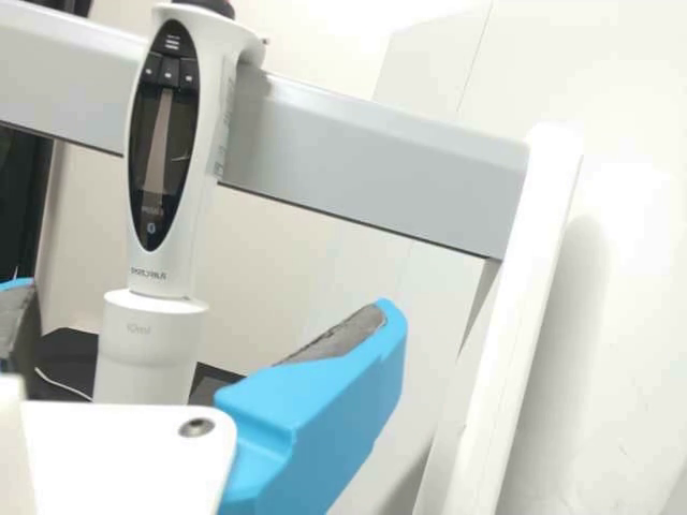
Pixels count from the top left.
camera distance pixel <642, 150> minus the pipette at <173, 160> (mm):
27
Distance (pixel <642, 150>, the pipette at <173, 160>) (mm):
197
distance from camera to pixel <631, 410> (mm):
193
